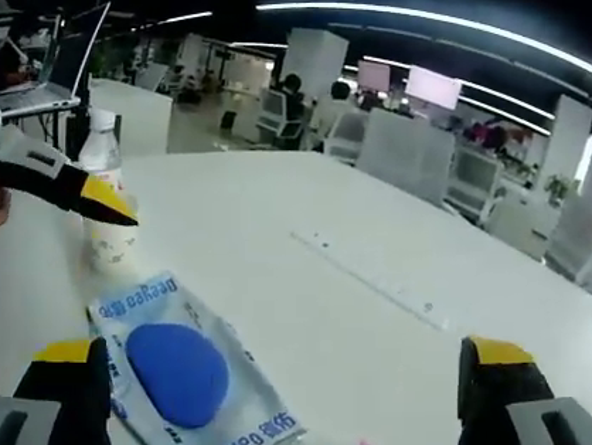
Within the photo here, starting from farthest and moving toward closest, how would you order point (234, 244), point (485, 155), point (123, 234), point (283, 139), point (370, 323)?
point (283, 139)
point (485, 155)
point (234, 244)
point (370, 323)
point (123, 234)

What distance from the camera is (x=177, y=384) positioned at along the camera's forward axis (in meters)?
0.206

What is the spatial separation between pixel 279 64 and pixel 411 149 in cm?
454.7

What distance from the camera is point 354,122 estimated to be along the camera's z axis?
2.836 metres

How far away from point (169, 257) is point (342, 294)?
241 mm

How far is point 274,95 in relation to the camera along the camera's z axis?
11.630ft

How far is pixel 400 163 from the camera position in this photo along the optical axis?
1408mm

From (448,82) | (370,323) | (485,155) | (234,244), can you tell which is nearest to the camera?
(370,323)

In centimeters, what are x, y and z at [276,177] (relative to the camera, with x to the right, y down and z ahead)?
(-5.0, -11.8, 79.1)

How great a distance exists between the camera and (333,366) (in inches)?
11.22

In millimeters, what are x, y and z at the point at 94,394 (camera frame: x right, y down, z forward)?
(-56, 51, 61)

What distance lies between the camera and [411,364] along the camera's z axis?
304mm

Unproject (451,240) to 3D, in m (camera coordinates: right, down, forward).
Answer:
(0.396, 0.048, 0.694)

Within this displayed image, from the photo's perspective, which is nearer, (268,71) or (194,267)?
(194,267)

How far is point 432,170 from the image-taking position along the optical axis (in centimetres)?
133.3

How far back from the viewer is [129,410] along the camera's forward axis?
6.78 inches

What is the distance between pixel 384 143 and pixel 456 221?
0.708 meters

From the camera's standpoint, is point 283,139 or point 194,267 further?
point 283,139

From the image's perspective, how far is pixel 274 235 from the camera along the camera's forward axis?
0.503 meters

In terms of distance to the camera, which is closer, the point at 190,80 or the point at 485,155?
the point at 485,155

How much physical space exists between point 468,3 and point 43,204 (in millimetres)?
3921

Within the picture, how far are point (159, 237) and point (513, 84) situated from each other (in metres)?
5.521

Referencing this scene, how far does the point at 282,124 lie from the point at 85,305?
3.479 m
